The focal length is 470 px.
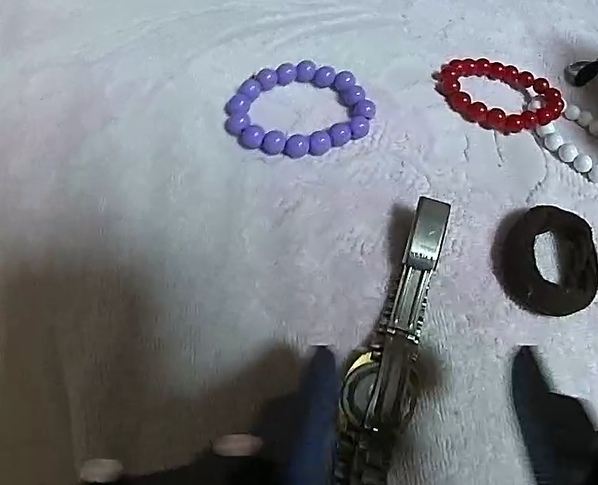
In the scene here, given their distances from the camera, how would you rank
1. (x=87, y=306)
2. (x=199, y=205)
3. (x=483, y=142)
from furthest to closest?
(x=483, y=142) → (x=199, y=205) → (x=87, y=306)

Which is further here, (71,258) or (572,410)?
(71,258)

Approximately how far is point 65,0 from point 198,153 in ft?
0.60

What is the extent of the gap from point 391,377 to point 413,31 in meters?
0.19

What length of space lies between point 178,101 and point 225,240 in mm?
75

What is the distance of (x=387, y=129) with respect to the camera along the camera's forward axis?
0.20 metres

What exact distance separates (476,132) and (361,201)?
0.07 metres

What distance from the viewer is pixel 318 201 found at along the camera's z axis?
176mm

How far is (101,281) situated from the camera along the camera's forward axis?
0.514 feet

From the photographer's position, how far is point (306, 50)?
220 mm

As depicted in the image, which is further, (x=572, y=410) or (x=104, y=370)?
(x=104, y=370)

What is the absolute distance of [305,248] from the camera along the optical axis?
0.544ft

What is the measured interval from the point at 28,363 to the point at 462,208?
0.18m

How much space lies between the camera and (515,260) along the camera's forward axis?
16.0 centimetres

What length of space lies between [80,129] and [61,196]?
36 mm

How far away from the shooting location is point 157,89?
204mm

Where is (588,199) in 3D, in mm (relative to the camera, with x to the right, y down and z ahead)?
(133, -20, 186)

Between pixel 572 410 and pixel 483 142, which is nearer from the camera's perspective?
pixel 572 410

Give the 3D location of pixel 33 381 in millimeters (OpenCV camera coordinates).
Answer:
(-96, 46, 139)

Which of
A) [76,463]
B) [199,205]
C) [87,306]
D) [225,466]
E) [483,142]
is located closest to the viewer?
[225,466]

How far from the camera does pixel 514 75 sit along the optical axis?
0.22 metres

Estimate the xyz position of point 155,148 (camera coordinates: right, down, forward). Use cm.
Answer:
(-6.1, -3.8, 18.6)

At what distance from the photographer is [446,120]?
0.665 ft
